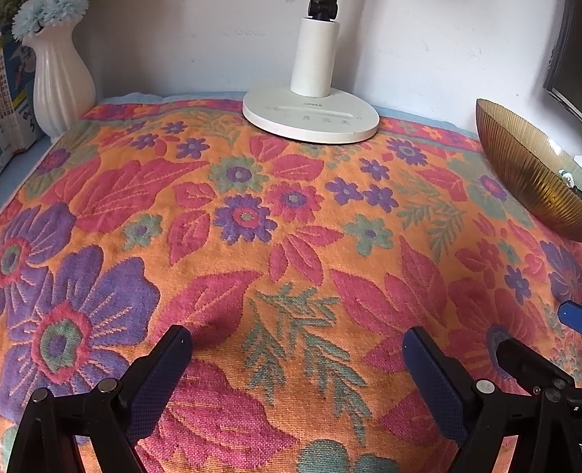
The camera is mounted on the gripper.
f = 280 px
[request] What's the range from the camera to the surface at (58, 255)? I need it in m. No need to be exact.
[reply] 0.13 meters
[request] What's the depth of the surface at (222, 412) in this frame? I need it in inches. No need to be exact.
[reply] 4 inches
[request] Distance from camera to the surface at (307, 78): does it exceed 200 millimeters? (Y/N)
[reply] Y
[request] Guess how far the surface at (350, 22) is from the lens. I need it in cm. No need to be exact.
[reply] 29 centimeters
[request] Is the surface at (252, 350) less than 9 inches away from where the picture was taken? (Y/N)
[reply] Y
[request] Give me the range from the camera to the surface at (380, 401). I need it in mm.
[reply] 102 millimeters
